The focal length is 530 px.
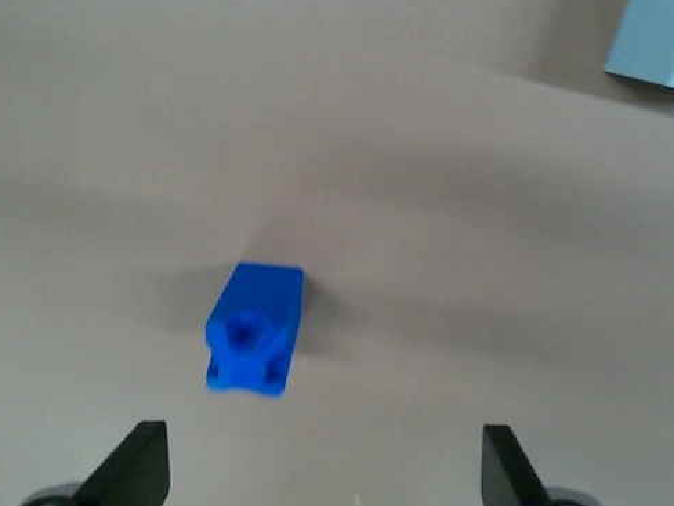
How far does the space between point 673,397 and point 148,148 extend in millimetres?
419

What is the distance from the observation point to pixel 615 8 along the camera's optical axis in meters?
0.289

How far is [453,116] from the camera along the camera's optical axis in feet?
1.048

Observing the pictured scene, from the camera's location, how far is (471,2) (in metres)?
0.293

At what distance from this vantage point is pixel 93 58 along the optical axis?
0.318 meters

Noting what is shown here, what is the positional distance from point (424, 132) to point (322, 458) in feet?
0.891

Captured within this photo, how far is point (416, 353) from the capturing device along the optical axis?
0.390m

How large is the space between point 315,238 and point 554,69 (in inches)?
7.14

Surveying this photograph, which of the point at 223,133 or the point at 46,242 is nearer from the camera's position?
the point at 223,133

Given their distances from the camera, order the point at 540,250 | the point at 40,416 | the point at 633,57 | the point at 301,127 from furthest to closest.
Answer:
the point at 40,416 → the point at 540,250 → the point at 301,127 → the point at 633,57

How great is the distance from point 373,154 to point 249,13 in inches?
4.28

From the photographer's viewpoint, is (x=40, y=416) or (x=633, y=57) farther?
(x=40, y=416)

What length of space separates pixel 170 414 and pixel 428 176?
0.270 metres

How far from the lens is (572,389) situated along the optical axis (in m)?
0.395

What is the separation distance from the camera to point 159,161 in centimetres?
34.1

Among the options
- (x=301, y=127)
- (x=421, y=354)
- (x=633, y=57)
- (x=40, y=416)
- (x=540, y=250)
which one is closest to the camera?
(x=633, y=57)

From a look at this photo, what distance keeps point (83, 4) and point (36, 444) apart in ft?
1.106

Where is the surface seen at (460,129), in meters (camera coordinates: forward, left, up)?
(0.322, -0.076, 0.076)

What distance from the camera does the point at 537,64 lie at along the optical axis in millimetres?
304

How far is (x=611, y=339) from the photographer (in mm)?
376

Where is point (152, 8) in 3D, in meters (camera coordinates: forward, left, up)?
(0.305, 0.105, 0.139)

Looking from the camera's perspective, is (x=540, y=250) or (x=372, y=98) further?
(x=540, y=250)

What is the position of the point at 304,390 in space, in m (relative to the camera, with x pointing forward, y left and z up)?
(0.408, 0.024, -0.104)
